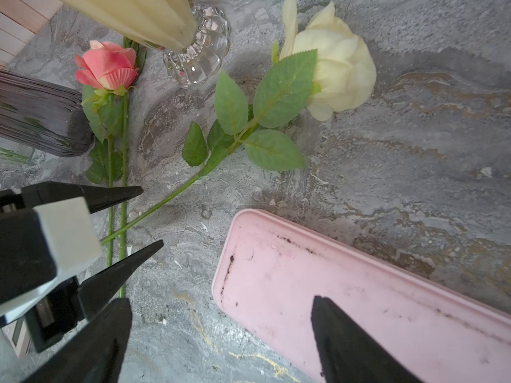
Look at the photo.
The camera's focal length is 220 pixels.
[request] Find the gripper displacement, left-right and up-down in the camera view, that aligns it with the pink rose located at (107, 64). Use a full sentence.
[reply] Getting the TCP in line with the pink rose located at (107, 64) takes 0.15 m left and 0.09 m up.
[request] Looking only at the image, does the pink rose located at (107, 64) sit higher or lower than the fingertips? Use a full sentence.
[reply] In the image, the pink rose located at (107, 64) appears higher than the fingertips.
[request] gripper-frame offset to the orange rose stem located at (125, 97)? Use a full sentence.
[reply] Expressed in the hand's own frame, the displacement to the orange rose stem located at (125, 97) is 0.14 m left, 0.04 m up and 0.28 m forward.
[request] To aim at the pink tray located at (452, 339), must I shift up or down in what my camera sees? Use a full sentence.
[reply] The gripper, to aim squarely at the pink tray located at (452, 339), must move in the image down.
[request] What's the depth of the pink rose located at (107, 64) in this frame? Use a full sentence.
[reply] The estimated depth of the pink rose located at (107, 64) from the camera is 0.28 m.
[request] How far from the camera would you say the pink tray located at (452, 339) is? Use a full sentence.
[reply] The pink tray located at (452, 339) is at a depth of 0.13 m.
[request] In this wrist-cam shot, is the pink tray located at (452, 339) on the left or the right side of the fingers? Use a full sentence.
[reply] Relative to the end effector, the pink tray located at (452, 339) falls on the right.
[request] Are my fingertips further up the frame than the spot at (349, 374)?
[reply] Yes.
